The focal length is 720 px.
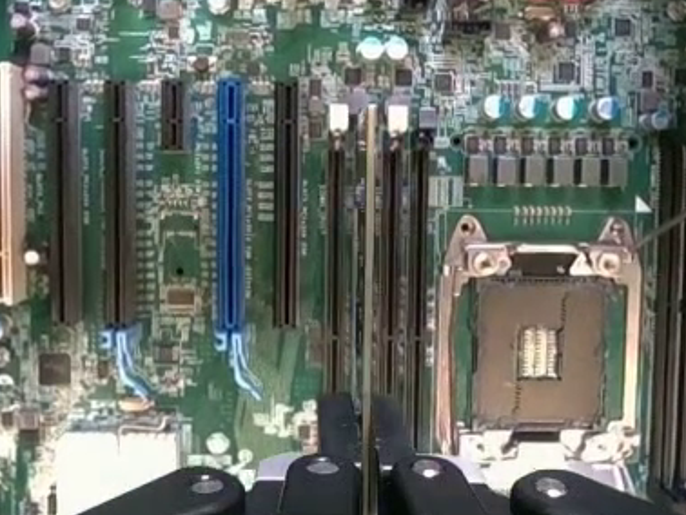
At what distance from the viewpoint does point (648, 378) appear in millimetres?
281

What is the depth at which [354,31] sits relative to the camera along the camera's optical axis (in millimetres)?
257

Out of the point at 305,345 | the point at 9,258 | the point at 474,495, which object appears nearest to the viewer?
the point at 474,495

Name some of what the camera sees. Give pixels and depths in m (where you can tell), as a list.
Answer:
- ram [371,243]
- empty processor socket [536,356]: 0.274 m
- motherboard [596,46]: 0.265 m

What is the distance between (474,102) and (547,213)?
4.9cm

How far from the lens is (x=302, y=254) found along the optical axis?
26.4 centimetres

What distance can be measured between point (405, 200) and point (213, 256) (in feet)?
0.242

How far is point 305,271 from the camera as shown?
10.43 inches

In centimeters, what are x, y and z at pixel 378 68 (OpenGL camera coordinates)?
(1.3, 6.9, -25.9)

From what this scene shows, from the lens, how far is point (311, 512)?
9.9 cm

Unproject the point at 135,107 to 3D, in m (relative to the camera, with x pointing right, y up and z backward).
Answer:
(-0.075, 0.054, -0.251)

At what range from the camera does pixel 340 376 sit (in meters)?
0.269

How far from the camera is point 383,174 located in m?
0.261

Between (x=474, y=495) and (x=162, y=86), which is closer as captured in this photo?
(x=474, y=495)

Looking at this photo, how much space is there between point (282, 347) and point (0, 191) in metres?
0.114

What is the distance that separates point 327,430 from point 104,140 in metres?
0.154

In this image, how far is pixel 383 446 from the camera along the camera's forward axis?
130 millimetres

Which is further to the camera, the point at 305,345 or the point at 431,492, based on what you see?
the point at 305,345
